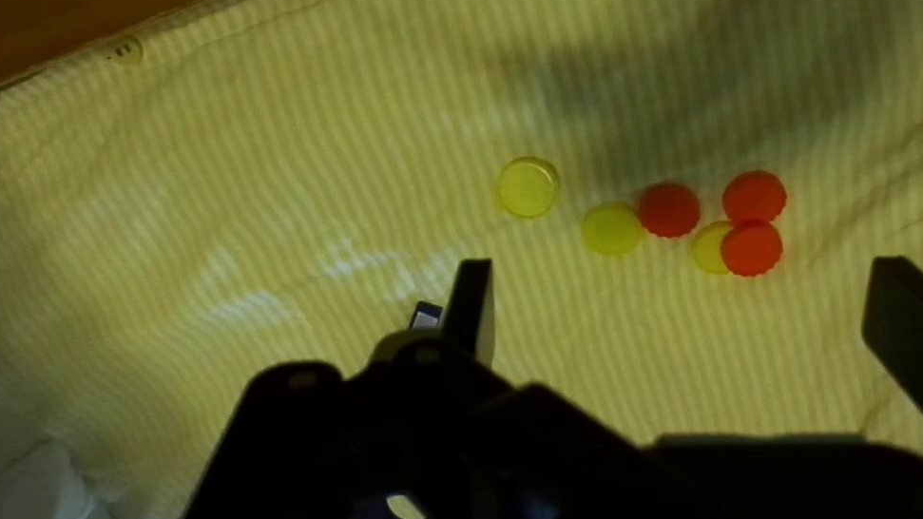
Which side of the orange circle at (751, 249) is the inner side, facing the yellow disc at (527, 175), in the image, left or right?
Left
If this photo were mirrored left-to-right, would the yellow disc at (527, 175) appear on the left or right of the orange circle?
Right
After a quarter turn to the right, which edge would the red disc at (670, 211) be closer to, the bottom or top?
Bottom
